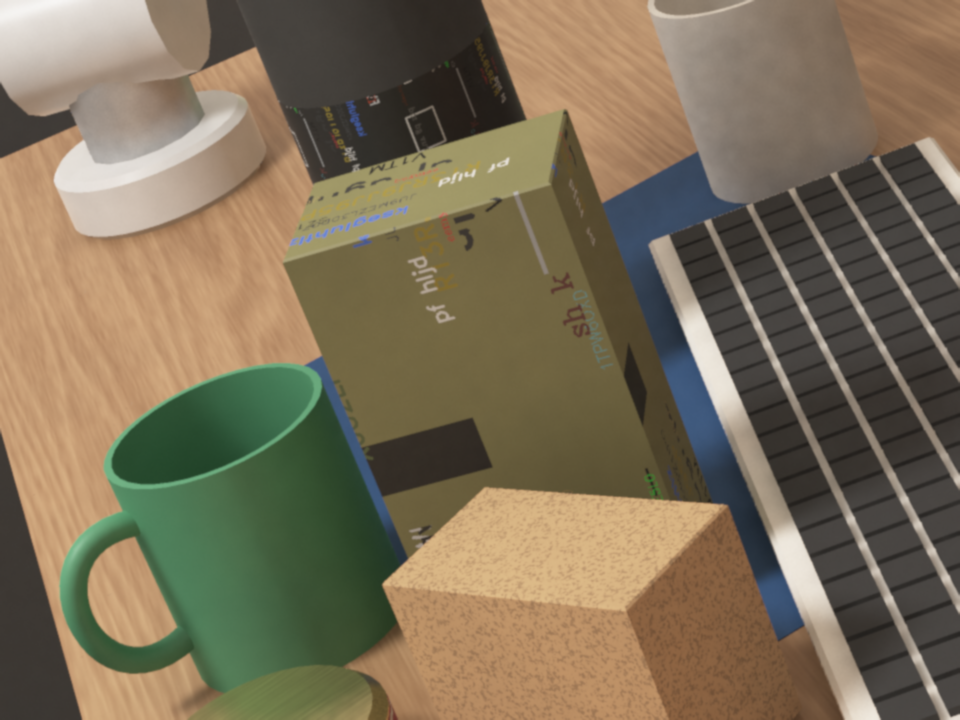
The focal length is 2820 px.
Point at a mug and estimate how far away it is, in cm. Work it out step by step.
Pixel: (242, 532)
Endpoints: (63, 613), (365, 484)
Apparent size = √((365 − 63)² + (613 − 484)²) = 328 px
True size ≈ 11.6 cm
Distance from the camera = focal length × true size ÷ apparent size = 2820 × 11.6 ÷ 328 = 99.7 cm
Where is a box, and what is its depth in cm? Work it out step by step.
Pixel: (590, 613)
Endpoints: (391, 604), (763, 604)
Apparent size = 763 − 391 = 372 px
True size ≈ 11.6 cm
Distance from the camera = focal length × true size ÷ apparent size = 2820 × 11.6 ÷ 372 = 87.9 cm
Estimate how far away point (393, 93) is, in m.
1.06
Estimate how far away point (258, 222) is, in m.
1.45
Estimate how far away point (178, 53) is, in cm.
147.5
